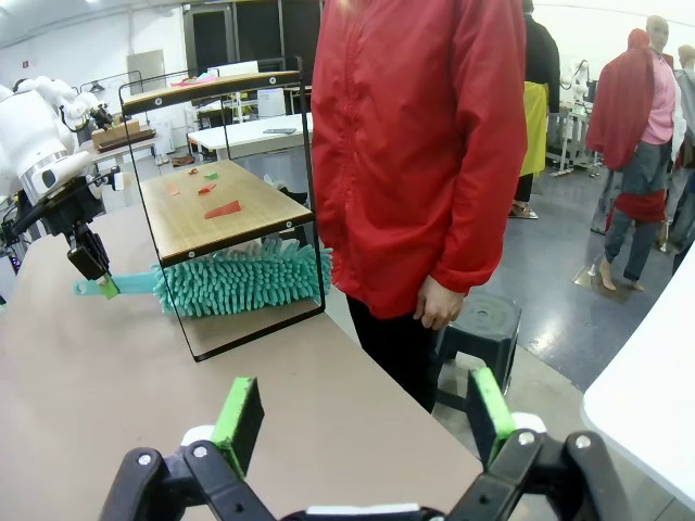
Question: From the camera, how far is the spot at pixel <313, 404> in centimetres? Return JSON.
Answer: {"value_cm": 44}

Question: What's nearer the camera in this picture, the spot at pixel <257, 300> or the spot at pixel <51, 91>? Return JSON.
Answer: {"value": "spot at pixel <257, 300>"}

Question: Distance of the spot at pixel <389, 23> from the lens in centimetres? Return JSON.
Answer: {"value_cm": 51}

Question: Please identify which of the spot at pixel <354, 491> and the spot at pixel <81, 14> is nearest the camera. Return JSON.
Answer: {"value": "spot at pixel <354, 491>"}

